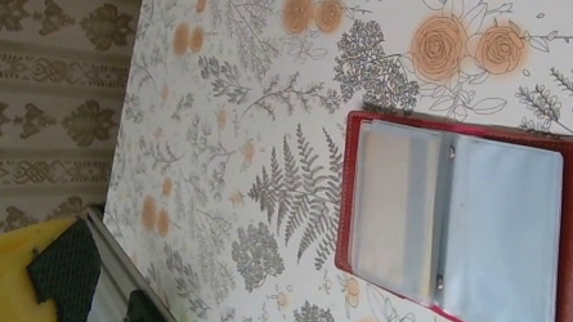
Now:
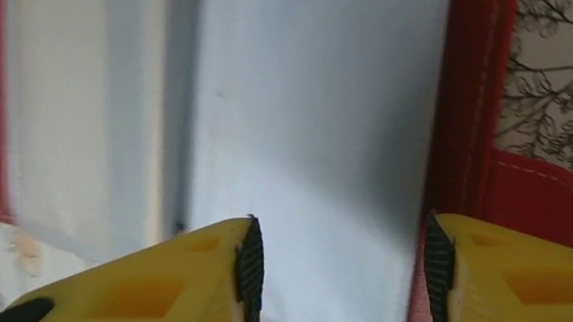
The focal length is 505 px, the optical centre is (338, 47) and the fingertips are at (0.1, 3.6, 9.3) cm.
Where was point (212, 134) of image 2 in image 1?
[458, 225]
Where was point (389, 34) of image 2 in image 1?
[538, 180]
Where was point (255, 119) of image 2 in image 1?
[478, 218]
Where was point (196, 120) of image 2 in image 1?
[449, 218]
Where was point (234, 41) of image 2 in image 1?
[469, 180]
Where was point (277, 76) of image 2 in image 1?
[489, 198]
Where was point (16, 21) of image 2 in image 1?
[363, 165]
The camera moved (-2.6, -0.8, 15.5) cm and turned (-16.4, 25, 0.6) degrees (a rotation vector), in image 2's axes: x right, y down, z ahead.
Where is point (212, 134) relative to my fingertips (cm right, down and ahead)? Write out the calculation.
Match in image 1: (458, 225)
Lens distortion: small
With the camera's turn undone = (458, 225) rotated by (16.4, -25, -0.6) degrees = (233, 71)
Parallax in y = 71 - 134 = -63 px
Pixels from centre = 71 - 47 = 24 px
Depth = (focal length * move down - pixels from centre * move ahead) / parallax = (505 * (-0.8) - 24 * 15.5) / (-63) = (-404 - 372) / (-63) = -776 / (-63) = 12.3 cm
Right of the camera = (x - centre x) * depth / focal length = (212 - 338) * 12.3 / 505 = -3.1 cm
Down from the camera = (y - centre y) * depth / focal length = (134 - 47) * 12.3 / 505 = 2.1 cm
From the fingertips = (right, down, depth) - fingertips = (-3.1, 2.1, 12.3) - (0.1, 3.6, 9.3) = (-3.2, -1.5, 3.0) cm
Would closing now pinch that exact spot? no
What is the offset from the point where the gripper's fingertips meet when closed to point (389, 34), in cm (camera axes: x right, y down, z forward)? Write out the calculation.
Match in image 1: (538, 180)
Lens distortion: small
With the camera's turn undone = (538, 180) rotated by (16.4, -25, -0.6) degrees = (305, 26)
Parallax in x = 305 - 389 = -84 px
Pixels from centre = 305 - 338 = -33 px
Depth = (focal length * move right - pixels from centre * move ahead) / parallax = (505 * (-2.6) - (-33) * 15.5) / (-84) = (-1313 - (-511.5)) / (-84) = -801.5 / (-84) = 9.5 cm
Right of the camera = (x - centre x) * depth / focal length = (389 - 338) * 9.5 / 505 = 1.0 cm
Down from the camera = (y - centre y) * depth / focal length = (34 - 47) * 9.5 / 505 = -0.2 cm
From the fingertips = (right, down, depth) - fingertips = (1.0, -0.2, 9.5) - (0.1, 3.6, 9.3) = (0.9, -3.8, 0.2) cm
Would closing now pinch that exact spot? no
